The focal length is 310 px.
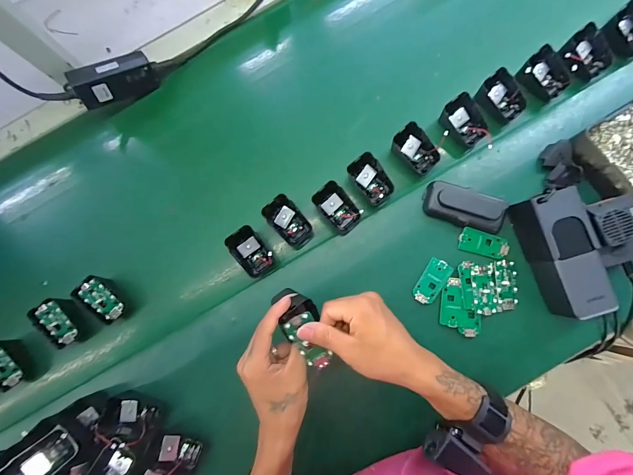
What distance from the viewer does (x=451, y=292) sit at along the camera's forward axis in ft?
1.358

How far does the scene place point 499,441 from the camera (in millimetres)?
295

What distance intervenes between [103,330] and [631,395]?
150.8cm

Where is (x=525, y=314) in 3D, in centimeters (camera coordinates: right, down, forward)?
(28.1, 10.4, 41.1)

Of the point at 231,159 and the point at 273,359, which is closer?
the point at 273,359

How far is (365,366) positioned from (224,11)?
607 mm

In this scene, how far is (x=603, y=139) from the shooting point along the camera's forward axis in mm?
412

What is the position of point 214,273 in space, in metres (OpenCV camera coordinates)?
(-0.221, 0.078, 0.663)

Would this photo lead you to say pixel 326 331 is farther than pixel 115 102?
No

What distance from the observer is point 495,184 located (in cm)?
44.3

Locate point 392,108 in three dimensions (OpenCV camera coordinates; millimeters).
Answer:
(118, -201, 477)

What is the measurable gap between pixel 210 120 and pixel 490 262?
0.544 meters

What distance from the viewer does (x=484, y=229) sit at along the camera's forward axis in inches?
16.44

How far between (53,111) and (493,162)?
2.655ft

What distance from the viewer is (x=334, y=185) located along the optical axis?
0.422 meters

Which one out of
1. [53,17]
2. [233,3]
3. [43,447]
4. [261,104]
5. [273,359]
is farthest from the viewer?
[261,104]

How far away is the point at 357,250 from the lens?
442 millimetres

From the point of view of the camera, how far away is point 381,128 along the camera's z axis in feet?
1.568

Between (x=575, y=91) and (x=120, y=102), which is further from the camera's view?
(x=120, y=102)

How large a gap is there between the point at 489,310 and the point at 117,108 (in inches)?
25.89

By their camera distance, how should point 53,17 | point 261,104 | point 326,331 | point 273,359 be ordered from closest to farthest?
point 326,331 < point 273,359 < point 53,17 < point 261,104

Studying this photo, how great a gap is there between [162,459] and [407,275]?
0.397m

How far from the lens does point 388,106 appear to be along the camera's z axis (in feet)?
1.571
